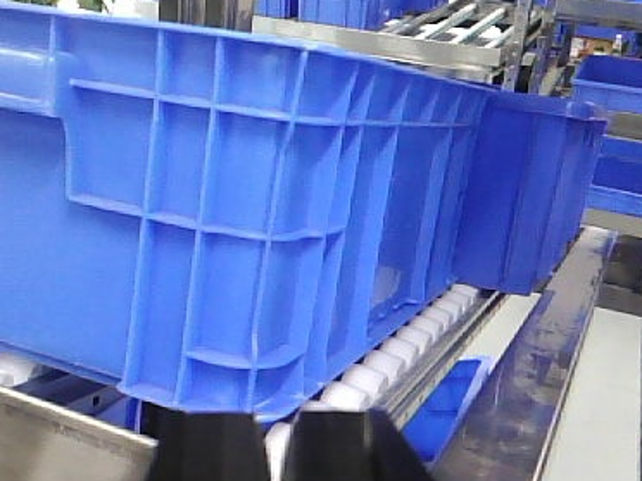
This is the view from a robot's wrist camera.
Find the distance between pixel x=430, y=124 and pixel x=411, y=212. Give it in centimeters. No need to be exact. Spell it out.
seven centimetres
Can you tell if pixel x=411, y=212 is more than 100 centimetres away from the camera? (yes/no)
no
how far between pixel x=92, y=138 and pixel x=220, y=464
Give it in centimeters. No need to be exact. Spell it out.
thirty-one centimetres
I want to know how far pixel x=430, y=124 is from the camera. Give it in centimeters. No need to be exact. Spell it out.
fifty-four centimetres
